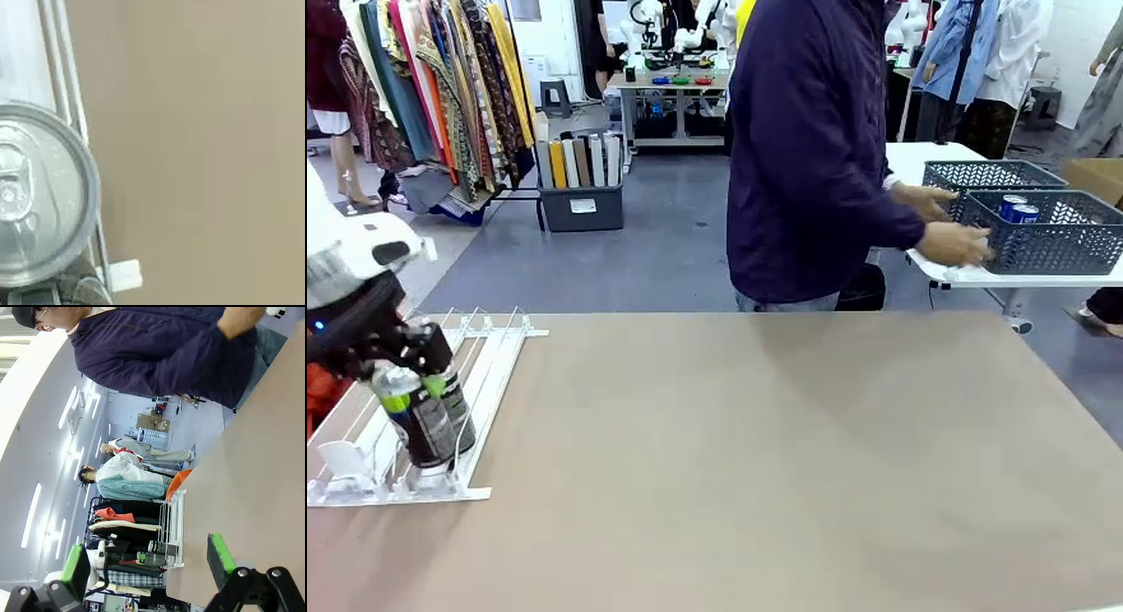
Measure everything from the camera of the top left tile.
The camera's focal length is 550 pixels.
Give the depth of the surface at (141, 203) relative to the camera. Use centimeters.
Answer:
32.2cm
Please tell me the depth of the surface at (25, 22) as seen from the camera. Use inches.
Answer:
11.5in
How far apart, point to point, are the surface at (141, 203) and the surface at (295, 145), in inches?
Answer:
4.2in
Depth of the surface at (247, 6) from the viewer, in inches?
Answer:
13.0in
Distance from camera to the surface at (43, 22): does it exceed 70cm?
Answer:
no
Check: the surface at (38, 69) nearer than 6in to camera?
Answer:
no
